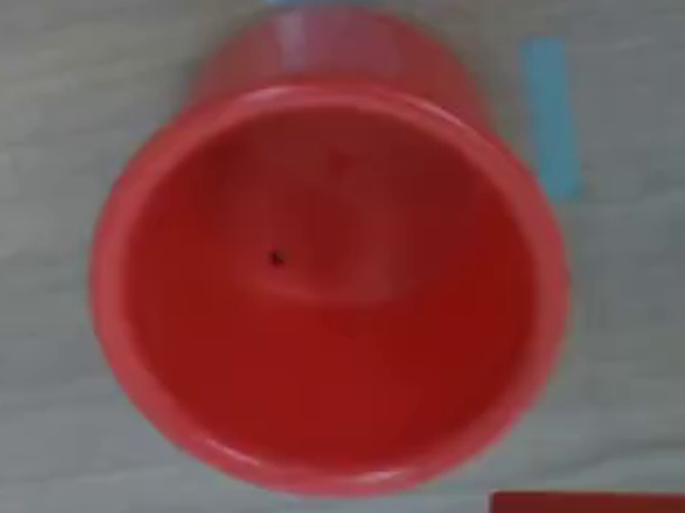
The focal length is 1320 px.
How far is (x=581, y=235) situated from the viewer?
1.106 feet

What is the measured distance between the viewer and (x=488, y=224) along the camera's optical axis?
30.5 centimetres

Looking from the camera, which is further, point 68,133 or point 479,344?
point 68,133

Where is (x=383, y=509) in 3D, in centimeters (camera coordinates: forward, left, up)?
(37.9, -1.2, -7.1)

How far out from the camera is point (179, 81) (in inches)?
12.54

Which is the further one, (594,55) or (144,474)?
(144,474)

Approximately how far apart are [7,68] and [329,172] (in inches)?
3.20

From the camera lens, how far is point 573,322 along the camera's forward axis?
1.146 ft

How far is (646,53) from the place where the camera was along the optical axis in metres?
0.314

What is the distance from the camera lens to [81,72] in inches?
12.52

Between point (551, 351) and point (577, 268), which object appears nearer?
point (551, 351)

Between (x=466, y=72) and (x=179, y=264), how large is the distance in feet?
0.261

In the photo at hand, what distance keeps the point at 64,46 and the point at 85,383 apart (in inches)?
3.76

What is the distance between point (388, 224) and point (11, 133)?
3.75 inches

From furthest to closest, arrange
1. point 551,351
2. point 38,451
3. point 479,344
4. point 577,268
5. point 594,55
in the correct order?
1. point 38,451
2. point 577,268
3. point 594,55
4. point 479,344
5. point 551,351

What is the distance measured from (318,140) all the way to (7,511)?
147mm

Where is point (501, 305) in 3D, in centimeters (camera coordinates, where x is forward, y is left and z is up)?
(28.5, -3.4, -1.0)

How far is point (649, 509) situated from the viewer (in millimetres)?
160

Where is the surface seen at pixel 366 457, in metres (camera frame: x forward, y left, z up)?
(0.281, -0.005, -0.042)

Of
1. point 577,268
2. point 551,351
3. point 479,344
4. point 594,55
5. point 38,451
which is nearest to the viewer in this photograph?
point 551,351

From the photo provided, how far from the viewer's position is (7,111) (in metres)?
0.323

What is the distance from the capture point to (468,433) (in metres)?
0.272

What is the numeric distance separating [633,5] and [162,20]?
0.111 m
